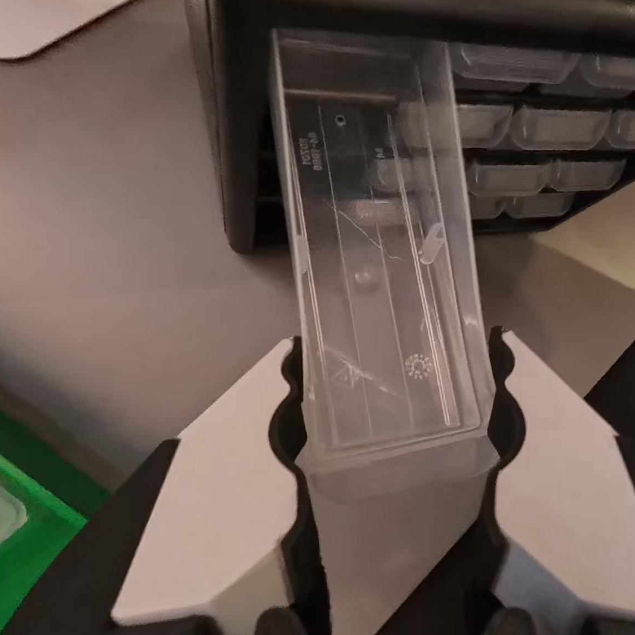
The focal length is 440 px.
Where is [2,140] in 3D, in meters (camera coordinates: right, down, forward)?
(-0.178, -0.098, 0.325)

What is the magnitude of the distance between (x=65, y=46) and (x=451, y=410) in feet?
1.132

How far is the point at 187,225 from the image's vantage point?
0.332m

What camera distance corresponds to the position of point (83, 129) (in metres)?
0.334

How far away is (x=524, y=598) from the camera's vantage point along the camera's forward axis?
0.187 feet

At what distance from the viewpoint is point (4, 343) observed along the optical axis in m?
0.300

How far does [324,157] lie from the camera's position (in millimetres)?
149

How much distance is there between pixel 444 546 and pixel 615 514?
0.293m

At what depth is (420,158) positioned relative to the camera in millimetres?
146

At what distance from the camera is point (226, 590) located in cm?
6.1

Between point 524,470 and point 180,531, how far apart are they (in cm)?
6.0

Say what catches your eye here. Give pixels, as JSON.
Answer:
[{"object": "clear plastic drawer", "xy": [373, 253]}]

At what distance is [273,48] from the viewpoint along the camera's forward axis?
0.141 m

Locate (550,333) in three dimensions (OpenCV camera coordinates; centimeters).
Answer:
(20.9, 1.6, 36.1)
